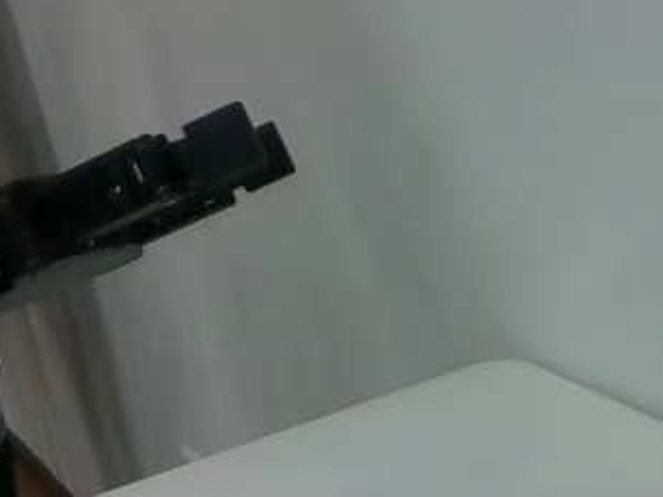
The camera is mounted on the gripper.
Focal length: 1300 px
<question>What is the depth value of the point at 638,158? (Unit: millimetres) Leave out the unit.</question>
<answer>674</answer>
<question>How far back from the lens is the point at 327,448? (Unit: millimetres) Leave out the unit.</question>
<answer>793</answer>
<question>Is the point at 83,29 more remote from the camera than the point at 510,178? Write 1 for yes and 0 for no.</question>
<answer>1</answer>
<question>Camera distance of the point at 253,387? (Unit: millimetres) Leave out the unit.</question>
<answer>1260</answer>
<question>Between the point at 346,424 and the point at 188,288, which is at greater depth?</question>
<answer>point at 188,288</answer>
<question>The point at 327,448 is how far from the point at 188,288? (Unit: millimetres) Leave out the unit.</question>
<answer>555</answer>
